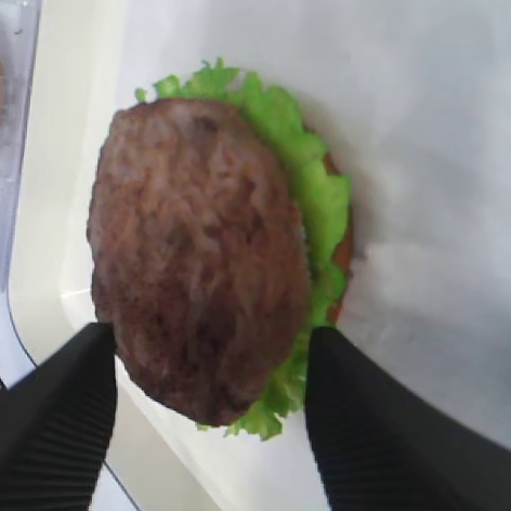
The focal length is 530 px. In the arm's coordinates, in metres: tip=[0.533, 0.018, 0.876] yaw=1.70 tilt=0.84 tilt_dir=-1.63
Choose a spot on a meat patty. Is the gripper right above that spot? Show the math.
Meat patty: at (201, 275)
Spot straight below the gripper: (251, 337)
Error right in the picture ≈ -0.017 m
Error up in the picture ≈ 0.012 m
Picture right, in the arm's axes = (cos(yaw), sin(yaw)) = (cos(1.70), sin(1.70)) = (-0.129, 0.992)
Picture up, in the arm's axes = (-sin(yaw), cos(yaw)) = (-0.992, -0.129)
Move = error right · picture right + error up · picture up = -0.017 · (-0.129, 0.992) + 0.012 · (-0.992, -0.129) = (-0.010, -0.018) m
New position = tip + move = (0.533, 0.018) + (-0.010, -0.018) = (0.523, 0.000) m
Distance to move = √((-0.010)² + (-0.018)²) = 0.021 m
Lined up (within 0.02 m)? 0.021 ≥ 0.02, so no
